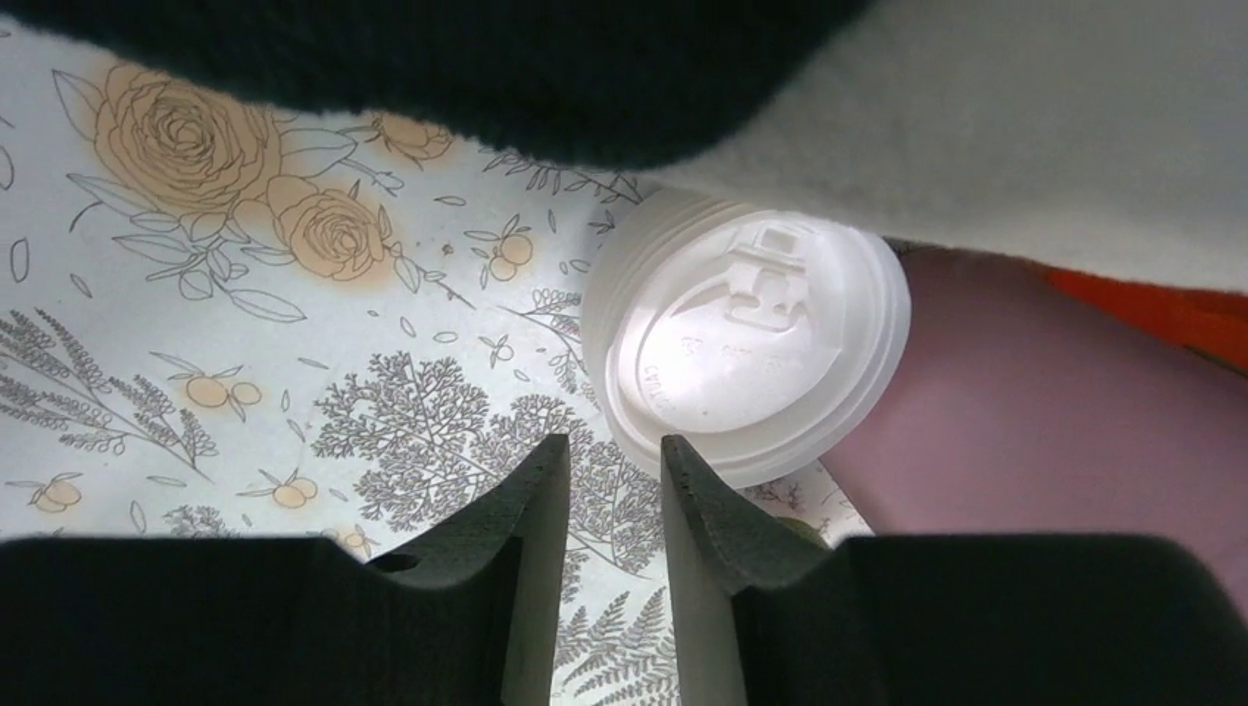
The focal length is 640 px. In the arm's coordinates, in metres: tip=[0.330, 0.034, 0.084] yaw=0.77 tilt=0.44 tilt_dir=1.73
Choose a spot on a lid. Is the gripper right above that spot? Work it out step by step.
Lid: pixel (746, 316)
Spot straight below the gripper: (590, 372)
Error right in the image ≈ 0.044 m
Error up in the image ≈ 0.013 m
Image right, in the arm's axes = (cos(yaw), sin(yaw)) = (cos(0.77), sin(0.77)) = (0.718, 0.696)
Image up, in the arm's axes = (-sin(yaw), cos(yaw)) = (-0.696, 0.718)
Move = error right * image right + error up * image up = 0.044 * (0.718, 0.696) + 0.013 * (-0.696, 0.718) = (0.023, 0.040) m
Goal = tip + move = (0.330, 0.034) + (0.023, 0.040) = (0.353, 0.074) m
Length of the move = sqrt(0.023^2 + 0.040^2) = 0.046 m
Lined up (within 0.02 m)? 0.046 >= 0.02, so no
